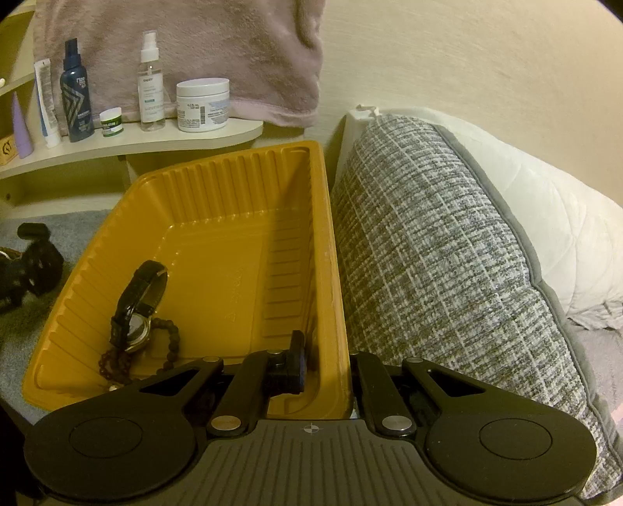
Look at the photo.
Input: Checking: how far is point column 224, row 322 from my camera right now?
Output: about 7.9 inches
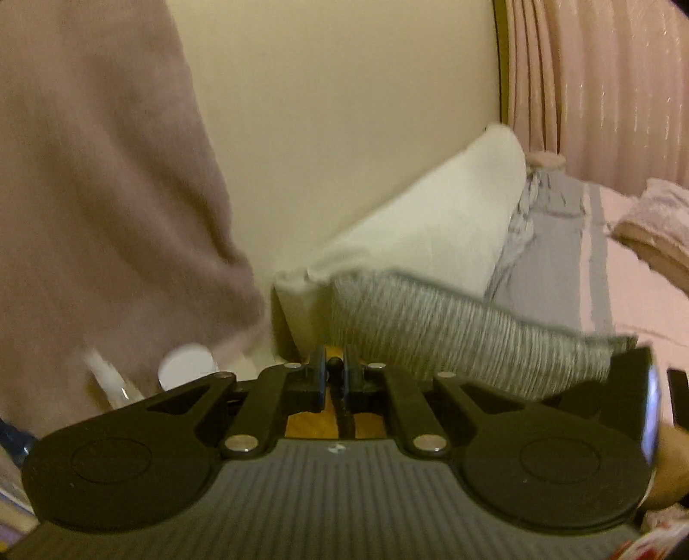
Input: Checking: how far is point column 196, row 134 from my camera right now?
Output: about 9.9 inches
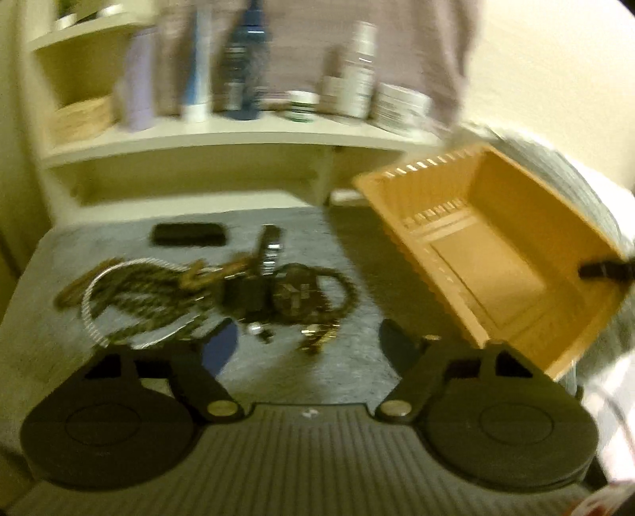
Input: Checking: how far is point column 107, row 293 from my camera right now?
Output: about 7.6 inches
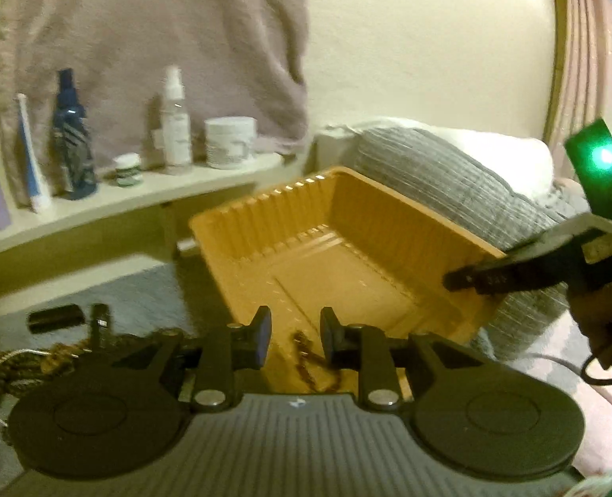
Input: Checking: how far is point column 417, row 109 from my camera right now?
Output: about 24.0 inches
